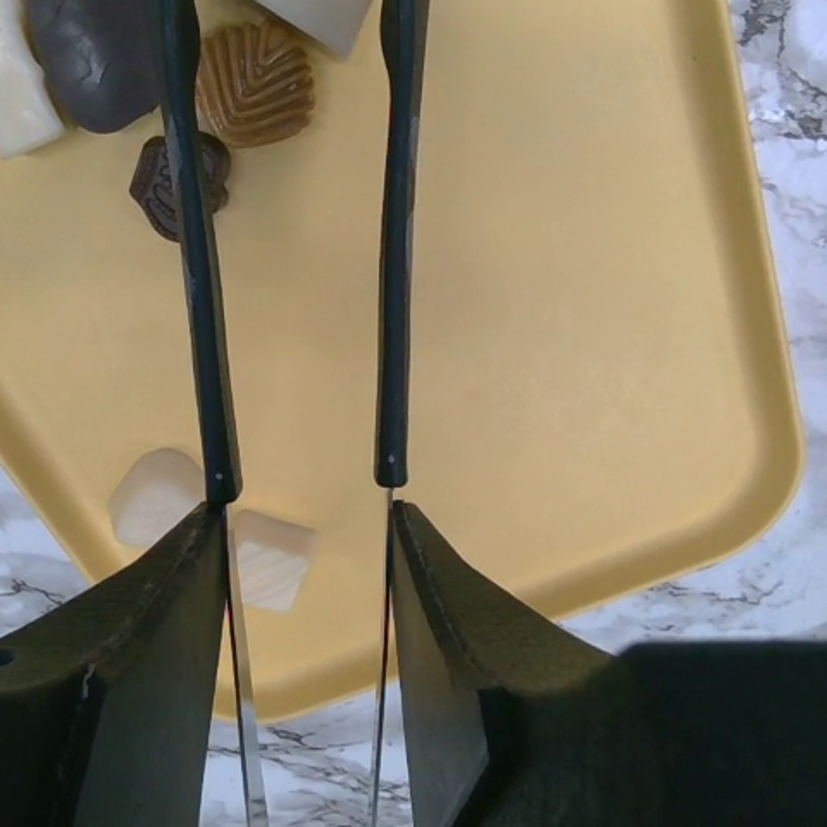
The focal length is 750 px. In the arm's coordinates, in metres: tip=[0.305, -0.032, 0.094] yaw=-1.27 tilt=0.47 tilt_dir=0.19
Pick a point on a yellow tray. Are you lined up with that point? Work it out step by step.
Yellow tray: pixel (572, 259)
Where the gripper would land: (303, 379)
Error right in the image: about 0.077 m
Error up in the image: about 0.035 m
Image right, in the arm's axes = (cos(yaw), sin(yaw)) = (cos(-1.27), sin(-1.27)) = (0.296, -0.955)
Image up, in the arm's axes = (-sin(yaw), cos(yaw)) = (0.955, 0.296)
Move = error right * image right + error up * image up = 0.077 * (0.296, -0.955) + 0.035 * (0.955, 0.296) = (0.056, -0.063) m
Goal = tip + move = (0.305, -0.032) + (0.056, -0.063) = (0.361, -0.095) m
Length of the move = sqrt(0.056^2 + (-0.063)^2) = 0.084 m
Lined up (within 0.02 m)? 0.084 >= 0.02, so no
